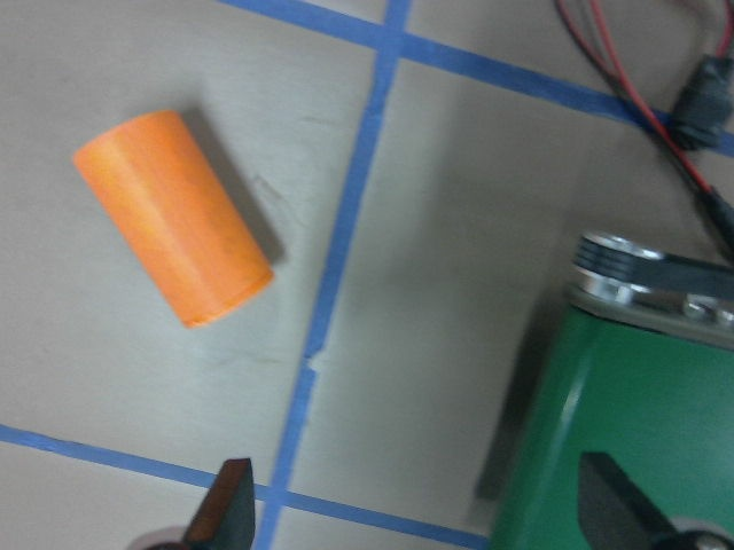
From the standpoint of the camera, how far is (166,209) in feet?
0.760

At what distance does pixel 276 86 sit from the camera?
0.791 feet

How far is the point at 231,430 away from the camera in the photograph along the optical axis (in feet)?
0.948

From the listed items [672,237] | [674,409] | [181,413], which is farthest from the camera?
[181,413]

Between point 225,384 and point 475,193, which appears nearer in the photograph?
point 475,193

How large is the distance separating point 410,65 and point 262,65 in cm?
6.6

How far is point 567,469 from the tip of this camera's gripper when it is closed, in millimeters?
113

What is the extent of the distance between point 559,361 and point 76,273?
23.5 centimetres

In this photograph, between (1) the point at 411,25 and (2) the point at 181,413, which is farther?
(2) the point at 181,413

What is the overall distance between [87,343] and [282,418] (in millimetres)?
108

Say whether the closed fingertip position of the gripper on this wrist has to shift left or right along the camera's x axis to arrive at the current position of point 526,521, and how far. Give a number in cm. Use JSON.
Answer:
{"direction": "right", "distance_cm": 6.0}

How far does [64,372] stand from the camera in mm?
279

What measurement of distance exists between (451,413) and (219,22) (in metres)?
0.220

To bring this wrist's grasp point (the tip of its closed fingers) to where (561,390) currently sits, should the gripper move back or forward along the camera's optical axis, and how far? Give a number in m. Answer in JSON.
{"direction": "forward", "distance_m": 0.072}

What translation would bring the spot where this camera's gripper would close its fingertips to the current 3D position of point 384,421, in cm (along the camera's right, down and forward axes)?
(-0.5, 2.0, 12.5)

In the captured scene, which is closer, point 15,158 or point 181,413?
point 15,158

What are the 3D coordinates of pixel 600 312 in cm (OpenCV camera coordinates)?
(9.6, 1.5, 22.1)

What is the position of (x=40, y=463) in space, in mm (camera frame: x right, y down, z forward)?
(-182, 103, 293)

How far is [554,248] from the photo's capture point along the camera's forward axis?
0.850 ft

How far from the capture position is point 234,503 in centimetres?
12.6

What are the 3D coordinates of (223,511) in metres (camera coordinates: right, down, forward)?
(-0.033, 0.052, 0.118)

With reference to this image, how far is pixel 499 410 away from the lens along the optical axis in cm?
28.0

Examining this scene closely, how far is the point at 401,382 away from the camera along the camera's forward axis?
278mm

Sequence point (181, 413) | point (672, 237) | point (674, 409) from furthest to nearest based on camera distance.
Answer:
1. point (181, 413)
2. point (672, 237)
3. point (674, 409)

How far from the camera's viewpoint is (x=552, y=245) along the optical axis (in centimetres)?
25.9

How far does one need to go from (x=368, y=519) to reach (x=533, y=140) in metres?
0.223

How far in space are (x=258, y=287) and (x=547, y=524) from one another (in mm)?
174
